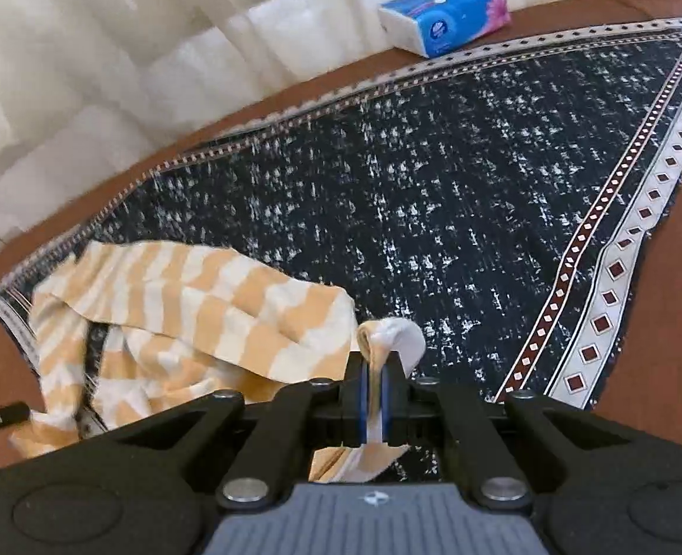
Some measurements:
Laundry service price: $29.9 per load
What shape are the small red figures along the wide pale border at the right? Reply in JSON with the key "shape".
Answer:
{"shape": "diamond"}
How far does the patterned cloth located at (453, 180) lie from the point of view of this shot? I need it in centimetres.
Answer:
32.9
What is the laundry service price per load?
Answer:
The laundry service costs $29.9 per load.
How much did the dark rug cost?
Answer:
The photo can't show that.
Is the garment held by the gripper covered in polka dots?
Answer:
No, it has stripes.
